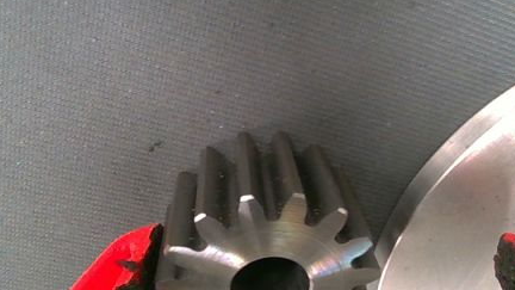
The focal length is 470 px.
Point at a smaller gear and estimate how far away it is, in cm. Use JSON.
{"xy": [273, 253], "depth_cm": 8.2}
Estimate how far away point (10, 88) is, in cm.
9.1
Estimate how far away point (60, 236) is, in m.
0.107
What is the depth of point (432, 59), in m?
0.101
